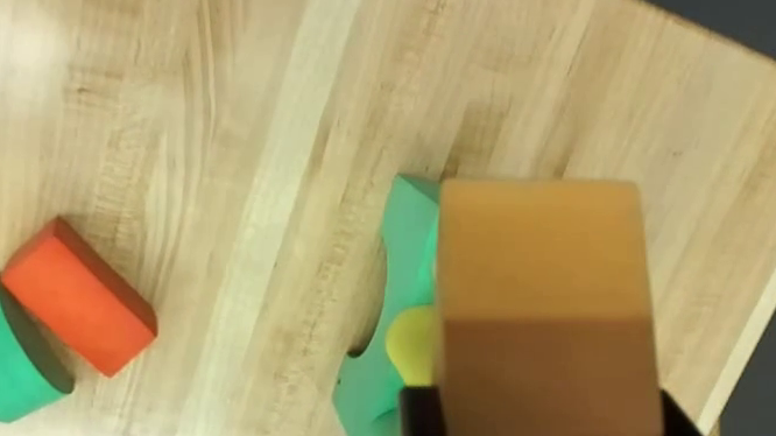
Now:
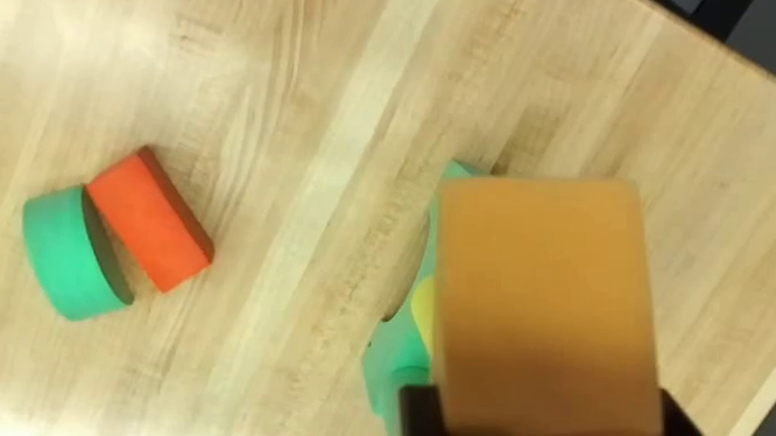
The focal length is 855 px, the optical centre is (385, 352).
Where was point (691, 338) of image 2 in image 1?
[662, 312]
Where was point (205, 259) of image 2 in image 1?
[149, 331]
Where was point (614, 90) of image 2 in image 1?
[557, 74]
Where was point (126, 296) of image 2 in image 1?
[64, 384]
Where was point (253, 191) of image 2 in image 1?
[187, 245]
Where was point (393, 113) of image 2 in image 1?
[327, 136]
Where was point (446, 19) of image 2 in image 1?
[370, 25]
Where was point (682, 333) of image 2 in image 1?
[653, 309]
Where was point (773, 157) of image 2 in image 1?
[723, 117]
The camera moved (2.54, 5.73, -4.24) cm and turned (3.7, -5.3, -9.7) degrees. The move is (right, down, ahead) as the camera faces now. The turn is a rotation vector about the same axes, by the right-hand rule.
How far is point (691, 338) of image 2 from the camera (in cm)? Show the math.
In image 1: (662, 312)
Lens distortion: small
Without the rotation = (662, 312) rotated by (-3.7, 5.3, 9.7) degrees = (750, 422)
Parallax in y = 422 - 338 = 84 px
Pixels from centre = 422 - 352 = 70 px
Depth = (focal length × move down - pixels from centre × move ahead) / parallax = (855 × 5.73 - 70 × (-4.24)) / 84 = (4899.15 - (-296.8)) / 84 = 5195.95 / 84 = 61.9 cm
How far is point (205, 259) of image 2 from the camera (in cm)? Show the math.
In image 1: (149, 331)
Lens distortion: small
Without the rotation = (149, 331) rotated by (-3.7, 5.3, 9.7) degrees = (234, 354)
Parallax in y = 354 - 259 = 95 px
Pixels from centre = 354 - 352 = 2 px
Depth = (focal length × move down - pixels from centre × move ahead) / parallax = (855 × 5.73 - 2 × (-4.24)) / 95 = (4899.15 - (-8.48)) / 95 = 4907.63 / 95 = 51.7 cm
